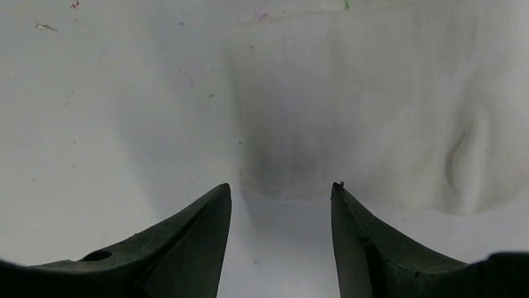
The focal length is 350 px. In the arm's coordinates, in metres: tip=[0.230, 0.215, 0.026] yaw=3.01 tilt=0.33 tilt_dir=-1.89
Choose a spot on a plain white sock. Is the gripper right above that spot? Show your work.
Plain white sock: pixel (374, 116)
Going straight down, the gripper lands at: (278, 169)
Error right in the image ≈ 0.042 m
Error up in the image ≈ 0.026 m
Image right, in the arm's axes = (cos(yaw), sin(yaw)) = (cos(3.01), sin(3.01)) = (-0.991, 0.131)
Image up, in the arm's axes = (-sin(yaw), cos(yaw)) = (-0.131, -0.991)
Move = error right × image right + error up × image up = 0.042 × (-0.991, 0.131) + 0.026 × (-0.131, -0.991) = (-0.045, -0.020) m
Goal = tip + move = (0.230, 0.215) + (-0.045, -0.020) = (0.185, 0.195) m
Distance to move = √((-0.045)² + (-0.020)²) = 0.049 m
Lined up (within 0.02 m)? 0.049 ≥ 0.02, so no
